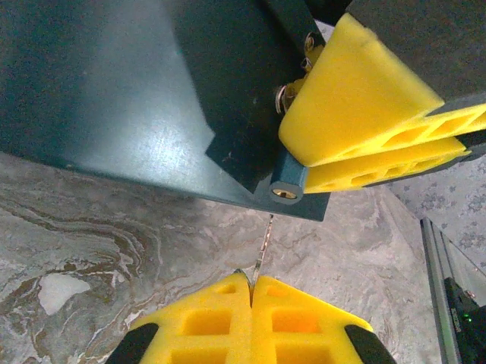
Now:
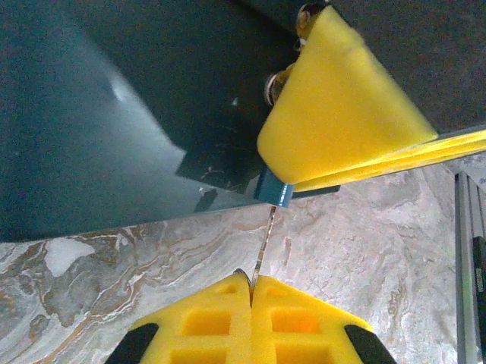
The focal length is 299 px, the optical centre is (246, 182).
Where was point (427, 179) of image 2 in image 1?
[397, 223]
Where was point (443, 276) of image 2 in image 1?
[424, 316]
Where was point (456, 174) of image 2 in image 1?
[421, 220]
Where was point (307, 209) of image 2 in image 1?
[293, 249]
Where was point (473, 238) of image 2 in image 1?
[444, 279]
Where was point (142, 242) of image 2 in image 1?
[138, 279]
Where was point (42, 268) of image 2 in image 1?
[36, 306]
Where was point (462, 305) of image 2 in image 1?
[445, 346]
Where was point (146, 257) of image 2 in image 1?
[142, 295]
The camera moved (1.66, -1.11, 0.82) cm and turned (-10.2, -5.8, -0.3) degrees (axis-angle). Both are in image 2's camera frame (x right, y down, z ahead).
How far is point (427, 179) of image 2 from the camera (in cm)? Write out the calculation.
Same point in image 1: (397, 223)
Lens distortion: small
Corrected for the turn = (397, 223) rotated by (10.2, 5.8, 0.3) degrees = (436, 171)
Disparity in x = 436 - 427 = 9 px, too small to triangulate
Depth ≈ 47.9 cm
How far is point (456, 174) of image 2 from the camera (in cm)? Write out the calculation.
Same point in image 1: (421, 220)
Lens distortion: small
Corrected for the turn = (421, 220) rotated by (10.2, 5.8, 0.3) degrees = (463, 168)
Disparity in x = 463 - 456 = 7 px, too small to triangulate
Depth ≈ 62.1 cm
